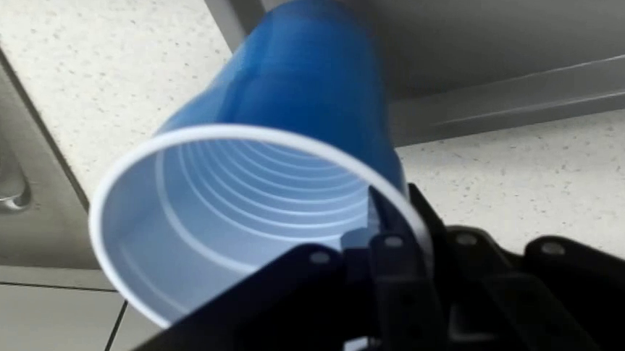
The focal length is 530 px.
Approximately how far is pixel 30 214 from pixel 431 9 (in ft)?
1.109

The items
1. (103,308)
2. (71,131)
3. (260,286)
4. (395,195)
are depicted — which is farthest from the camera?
(103,308)

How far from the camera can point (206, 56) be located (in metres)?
0.286

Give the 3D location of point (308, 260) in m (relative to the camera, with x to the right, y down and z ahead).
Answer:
(-0.001, 0.019, 0.119)

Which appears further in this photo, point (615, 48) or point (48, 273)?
point (48, 273)

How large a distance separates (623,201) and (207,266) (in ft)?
0.889

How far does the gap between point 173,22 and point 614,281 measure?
23.4 centimetres

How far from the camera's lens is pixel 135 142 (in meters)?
0.342

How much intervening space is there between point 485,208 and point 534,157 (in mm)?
52

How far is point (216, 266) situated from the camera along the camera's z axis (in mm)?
190

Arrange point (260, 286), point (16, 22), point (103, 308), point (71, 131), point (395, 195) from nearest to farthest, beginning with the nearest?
point (260, 286) < point (395, 195) < point (16, 22) < point (71, 131) < point (103, 308)

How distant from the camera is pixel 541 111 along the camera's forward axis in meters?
0.269

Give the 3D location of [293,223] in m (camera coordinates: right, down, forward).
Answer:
(-0.008, 0.019, 0.208)

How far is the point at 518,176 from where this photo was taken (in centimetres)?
32.7

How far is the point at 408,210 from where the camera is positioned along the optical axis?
0.132 metres

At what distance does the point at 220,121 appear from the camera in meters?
0.125

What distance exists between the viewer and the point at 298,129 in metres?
0.125

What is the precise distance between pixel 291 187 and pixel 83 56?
0.530 feet

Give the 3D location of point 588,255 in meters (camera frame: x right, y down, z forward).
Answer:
(0.062, 0.018, 0.120)

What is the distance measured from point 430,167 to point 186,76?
15.7 centimetres

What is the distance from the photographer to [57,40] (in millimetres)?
289

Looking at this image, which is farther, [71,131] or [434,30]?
[71,131]

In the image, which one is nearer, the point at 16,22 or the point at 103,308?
the point at 16,22
